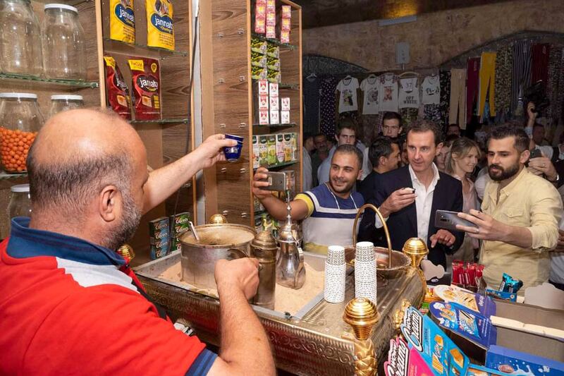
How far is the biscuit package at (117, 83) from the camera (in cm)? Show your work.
Edge pixels: (114, 58), (119, 115)
Actual size ≈ 31.0 cm
Size in pixels = √((119 - 114)² + (115 - 58)²) = 57 px
Focal length ≈ 410 px
Distance from the camera = focal length × actual size / size in pixels = 410 × 31.0 / 57 = 223.0 cm
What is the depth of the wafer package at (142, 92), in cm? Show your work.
Edge pixels: (142, 57), (149, 120)
Actual size ≈ 38.6 cm
Size in pixels = √((149 - 142)² + (120 - 57)²) = 63 px
Distance from the camera = focal length × actual size / size in pixels = 410 × 38.6 / 63 = 251.2 cm
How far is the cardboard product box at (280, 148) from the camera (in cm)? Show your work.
Edge pixels: (280, 133), (280, 163)
Actual size ≈ 25.2 cm
Size in pixels = 163 - 133 = 30 px
Distance from the camera = focal length × actual size / size in pixels = 410 × 25.2 / 30 = 344.4 cm
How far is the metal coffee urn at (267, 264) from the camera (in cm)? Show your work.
Edge pixels: (265, 228), (265, 308)
Actual size ≈ 27.1 cm
Size in pixels = 308 - 228 = 80 px
Distance from the camera = focal length × actual size / size in pixels = 410 × 27.1 / 80 = 138.9 cm
